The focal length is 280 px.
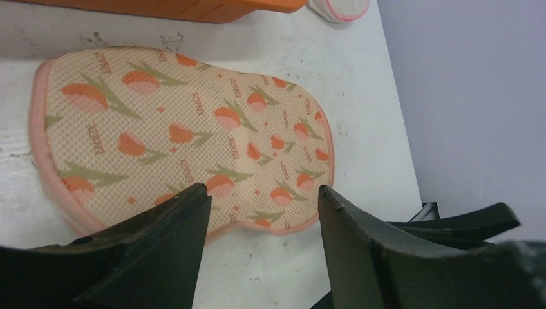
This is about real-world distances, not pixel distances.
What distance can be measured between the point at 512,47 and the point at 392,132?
25.6 centimetres

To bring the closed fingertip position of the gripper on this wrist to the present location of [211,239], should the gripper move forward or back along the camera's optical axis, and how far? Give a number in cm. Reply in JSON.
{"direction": "forward", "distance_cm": 10.1}

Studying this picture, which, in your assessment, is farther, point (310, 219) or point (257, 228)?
point (310, 219)

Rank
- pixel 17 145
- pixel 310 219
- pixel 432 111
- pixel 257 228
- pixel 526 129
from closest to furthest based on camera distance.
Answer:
pixel 17 145, pixel 257 228, pixel 310 219, pixel 526 129, pixel 432 111

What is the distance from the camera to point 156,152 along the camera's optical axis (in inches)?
9.07

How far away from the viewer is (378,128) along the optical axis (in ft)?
1.80

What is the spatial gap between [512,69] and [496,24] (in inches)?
3.56

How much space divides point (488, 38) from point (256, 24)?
1.552ft

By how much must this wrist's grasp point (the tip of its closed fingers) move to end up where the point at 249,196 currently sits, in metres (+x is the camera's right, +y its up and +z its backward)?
(-0.017, -0.022, -0.132)

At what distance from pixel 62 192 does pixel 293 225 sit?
0.717 ft

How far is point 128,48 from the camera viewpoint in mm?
238

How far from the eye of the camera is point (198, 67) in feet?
0.90

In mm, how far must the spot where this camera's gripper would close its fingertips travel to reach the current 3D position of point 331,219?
47

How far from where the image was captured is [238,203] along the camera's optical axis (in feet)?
0.89

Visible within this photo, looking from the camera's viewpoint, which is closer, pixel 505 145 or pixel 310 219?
pixel 310 219

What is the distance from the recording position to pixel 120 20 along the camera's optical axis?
25.6 centimetres

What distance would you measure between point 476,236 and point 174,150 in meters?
0.26

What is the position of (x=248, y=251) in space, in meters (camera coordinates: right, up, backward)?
(-0.026, -0.106, -0.318)

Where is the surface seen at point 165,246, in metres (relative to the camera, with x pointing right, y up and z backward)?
(-0.035, -0.029, -0.091)

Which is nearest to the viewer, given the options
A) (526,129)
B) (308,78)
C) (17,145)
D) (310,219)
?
(17,145)

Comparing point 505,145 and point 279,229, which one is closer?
point 279,229

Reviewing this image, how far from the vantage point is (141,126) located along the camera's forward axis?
0.22 meters

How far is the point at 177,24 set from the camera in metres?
0.29

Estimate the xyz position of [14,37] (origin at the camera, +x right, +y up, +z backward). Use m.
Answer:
(-0.191, 0.090, -0.205)

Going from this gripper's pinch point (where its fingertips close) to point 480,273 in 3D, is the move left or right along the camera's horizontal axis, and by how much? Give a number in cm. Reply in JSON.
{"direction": "right", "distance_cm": 3.3}

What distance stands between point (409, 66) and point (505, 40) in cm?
17.2

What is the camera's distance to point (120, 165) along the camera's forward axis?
0.691ft
